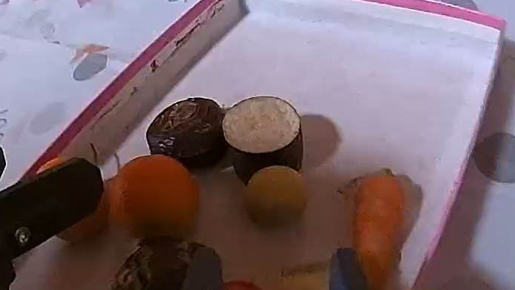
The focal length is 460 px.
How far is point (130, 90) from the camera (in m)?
0.261
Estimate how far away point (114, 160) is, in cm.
24.8
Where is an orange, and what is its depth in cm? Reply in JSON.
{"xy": [154, 194], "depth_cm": 18.4}
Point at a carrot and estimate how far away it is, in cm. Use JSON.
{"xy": [378, 224], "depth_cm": 17.3}
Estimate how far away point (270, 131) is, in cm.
20.4
